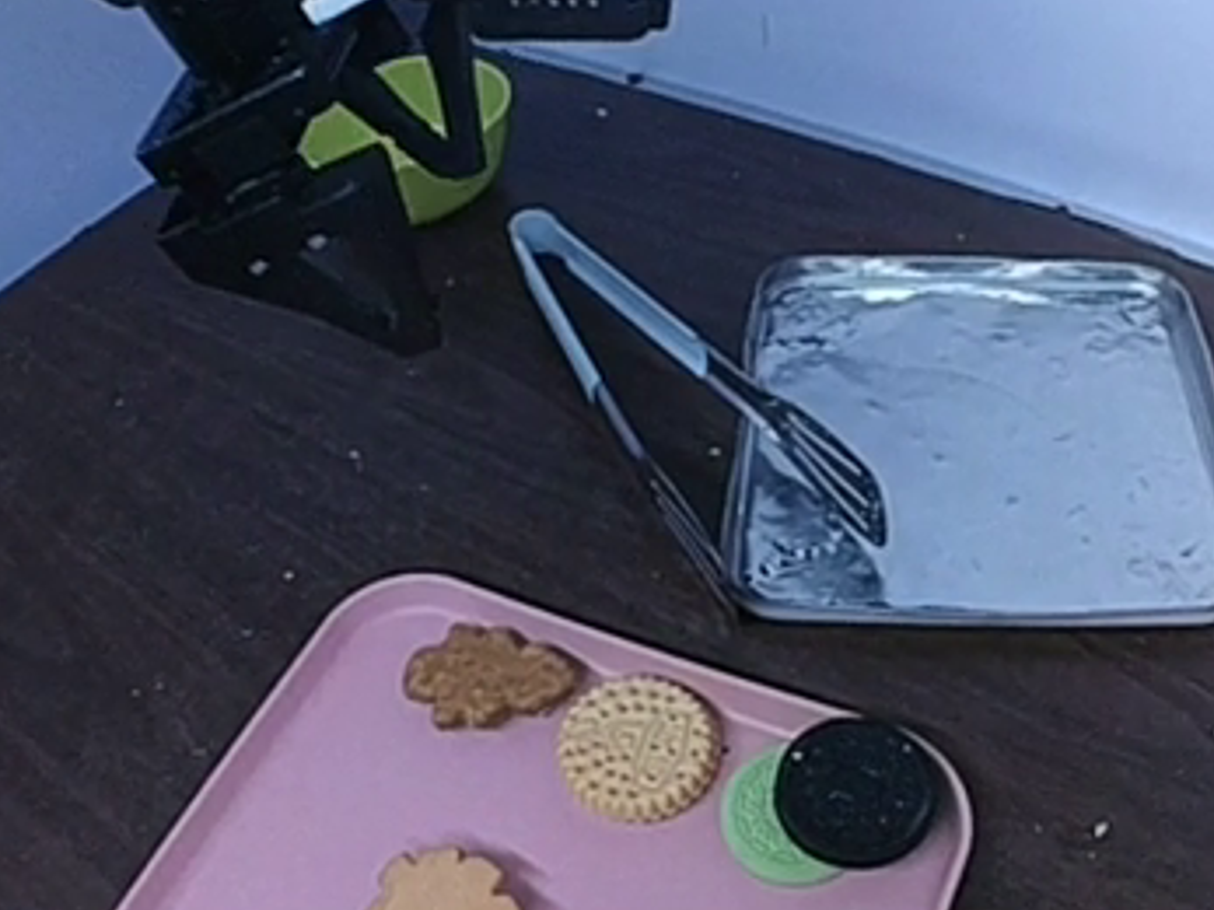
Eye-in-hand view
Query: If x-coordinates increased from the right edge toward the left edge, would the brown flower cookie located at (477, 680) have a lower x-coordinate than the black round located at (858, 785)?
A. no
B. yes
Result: A
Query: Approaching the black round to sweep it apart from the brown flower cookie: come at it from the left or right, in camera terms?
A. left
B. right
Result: A
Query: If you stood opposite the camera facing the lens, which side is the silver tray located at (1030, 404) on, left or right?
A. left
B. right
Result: A
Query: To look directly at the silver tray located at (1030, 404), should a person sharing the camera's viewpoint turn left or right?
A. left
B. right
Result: B
